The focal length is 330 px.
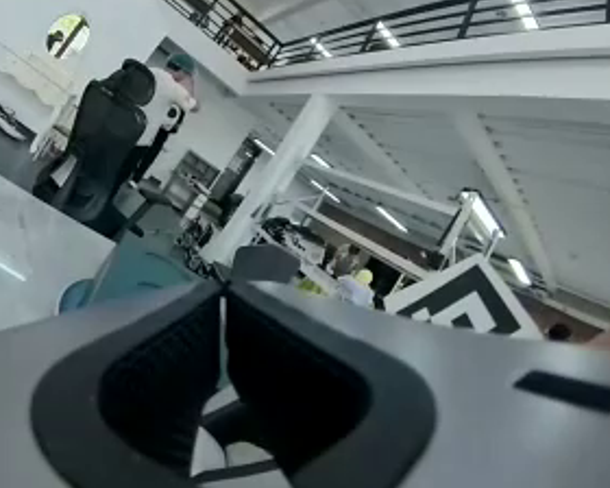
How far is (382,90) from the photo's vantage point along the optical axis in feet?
9.303

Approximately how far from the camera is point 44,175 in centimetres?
129.2

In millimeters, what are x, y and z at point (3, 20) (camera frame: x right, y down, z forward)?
(-3105, -2088, 1925)

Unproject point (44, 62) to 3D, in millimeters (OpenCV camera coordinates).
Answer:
(-2657, -1701, 2318)

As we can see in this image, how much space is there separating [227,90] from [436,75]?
11.743 ft

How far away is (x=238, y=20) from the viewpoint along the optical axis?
457.0 centimetres

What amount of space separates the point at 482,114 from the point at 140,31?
142.04 inches

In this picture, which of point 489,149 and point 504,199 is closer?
point 489,149

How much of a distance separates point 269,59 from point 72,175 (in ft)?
15.505

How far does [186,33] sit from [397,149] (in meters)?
3.606

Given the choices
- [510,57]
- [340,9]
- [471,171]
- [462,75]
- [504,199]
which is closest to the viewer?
[510,57]

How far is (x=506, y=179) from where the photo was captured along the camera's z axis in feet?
10.421

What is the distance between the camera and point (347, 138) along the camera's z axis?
4515 millimetres

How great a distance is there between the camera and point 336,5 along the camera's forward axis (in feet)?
19.135

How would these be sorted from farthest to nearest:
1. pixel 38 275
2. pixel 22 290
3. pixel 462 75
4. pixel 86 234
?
pixel 462 75, pixel 86 234, pixel 38 275, pixel 22 290

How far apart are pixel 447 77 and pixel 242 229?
2465 mm

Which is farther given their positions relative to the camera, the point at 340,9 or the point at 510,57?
the point at 340,9

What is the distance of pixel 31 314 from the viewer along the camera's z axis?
1.009 feet

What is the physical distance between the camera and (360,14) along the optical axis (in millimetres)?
5855

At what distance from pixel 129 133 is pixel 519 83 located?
244.6cm

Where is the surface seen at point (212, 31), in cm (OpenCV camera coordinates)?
(-145.4, -348.8, 453.2)

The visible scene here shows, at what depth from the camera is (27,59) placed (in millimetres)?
2183

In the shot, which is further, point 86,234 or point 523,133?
point 523,133
